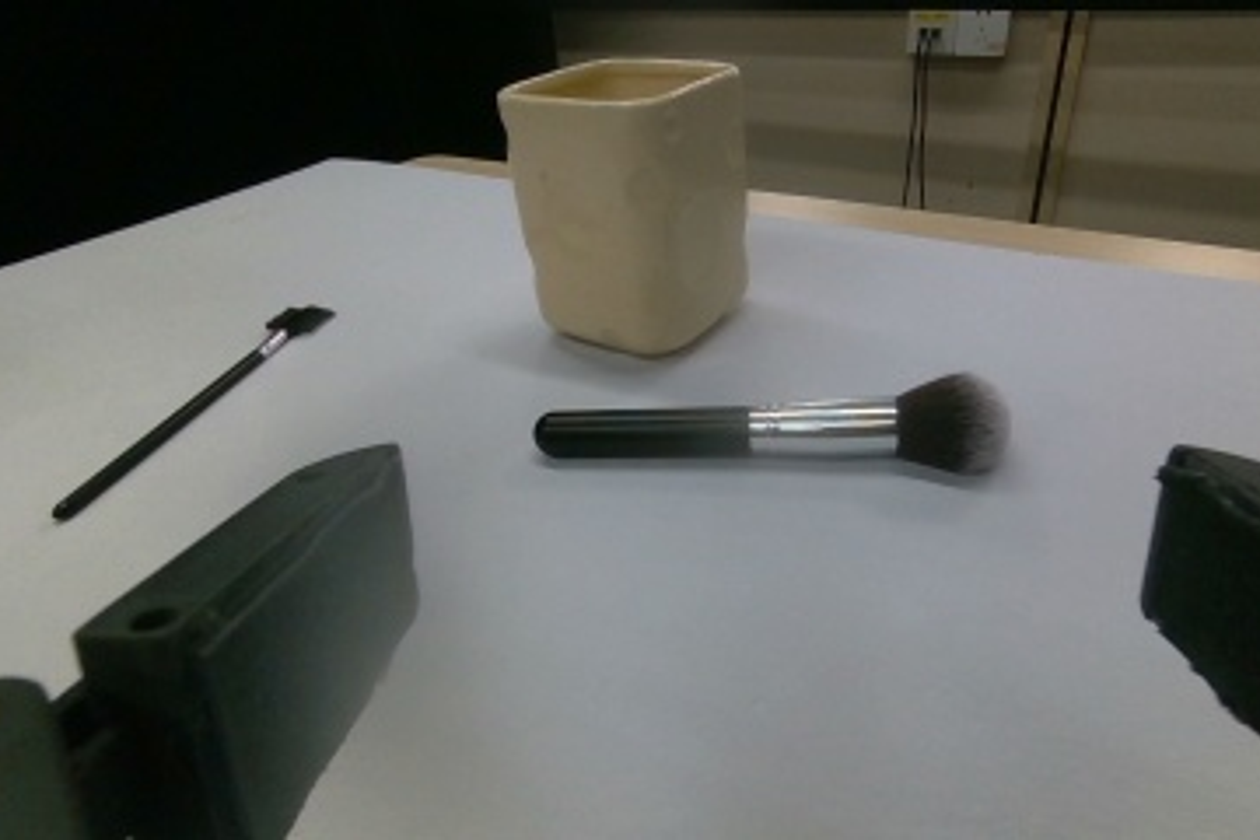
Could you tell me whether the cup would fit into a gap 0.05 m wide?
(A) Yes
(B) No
B

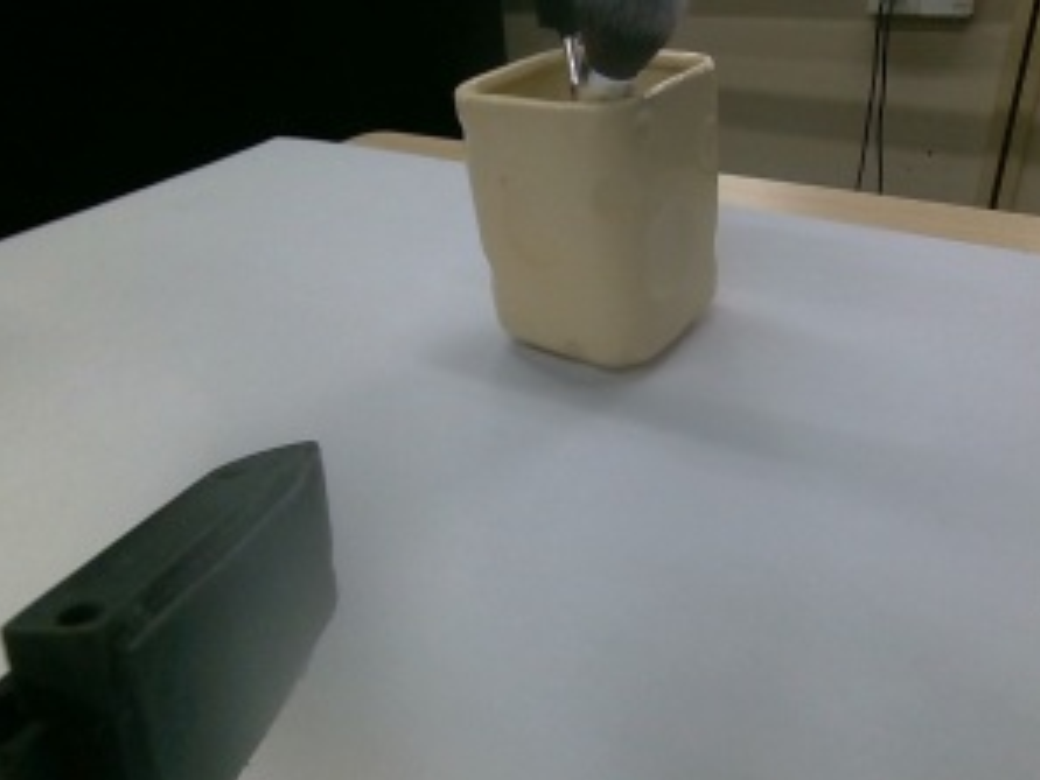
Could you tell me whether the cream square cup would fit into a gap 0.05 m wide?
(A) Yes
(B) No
B

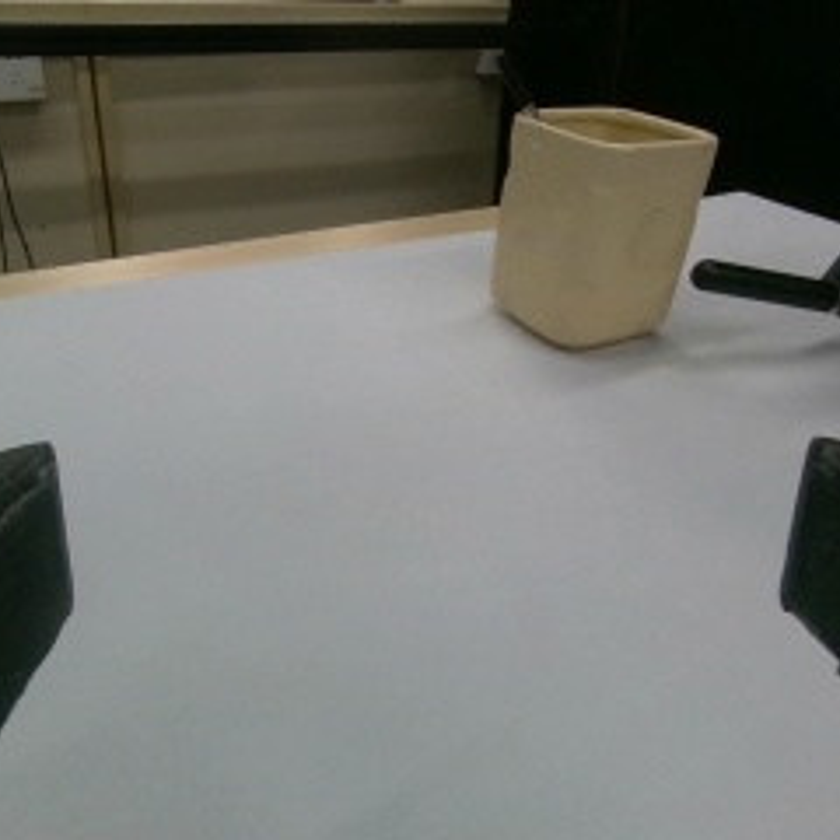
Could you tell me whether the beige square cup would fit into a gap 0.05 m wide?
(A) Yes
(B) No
B

